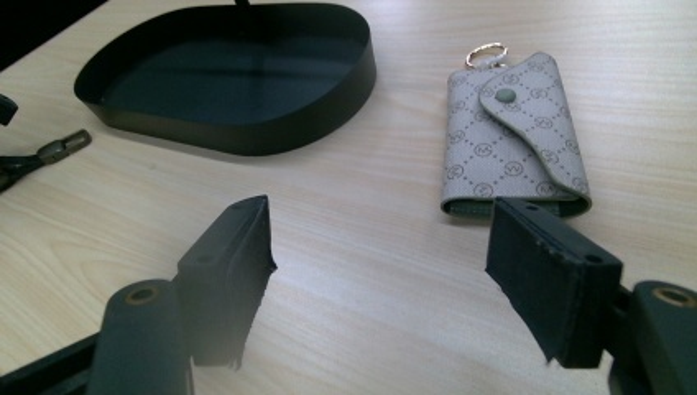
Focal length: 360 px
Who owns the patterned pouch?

I can't tell from the photo who owns it.

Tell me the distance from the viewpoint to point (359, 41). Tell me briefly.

0.297 meters from the camera.

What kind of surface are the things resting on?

They are on a light surface with a wood-grain look.

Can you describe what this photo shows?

A gripper's two dark jaws reach in from the bottom of the view over a pale tabletop. Beyond them are a dark, shallow tray with rounded ends and a small greyish patterned pouch with a snap flap and a metal ring. Part of a dark object with a strap-like end shows at the left edge.

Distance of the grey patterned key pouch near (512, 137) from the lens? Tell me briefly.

About 0.180 meters.

